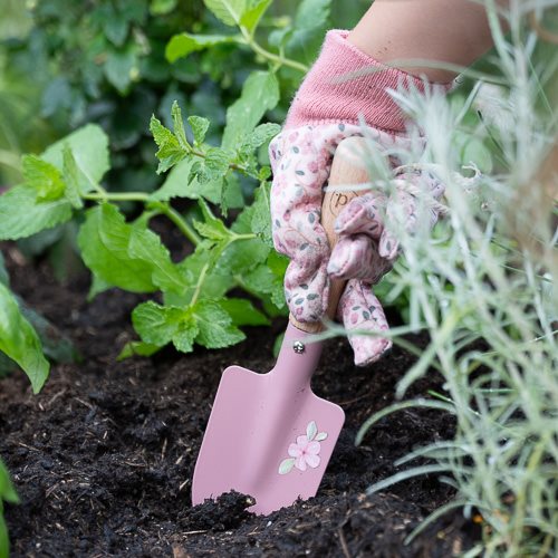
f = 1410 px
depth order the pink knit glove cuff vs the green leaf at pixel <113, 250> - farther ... The green leaf.
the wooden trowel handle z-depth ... 628 mm.
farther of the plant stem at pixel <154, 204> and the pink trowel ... The plant stem.
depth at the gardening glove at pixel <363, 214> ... 603 mm.
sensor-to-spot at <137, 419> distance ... 747 mm.
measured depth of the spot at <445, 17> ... 593 mm.
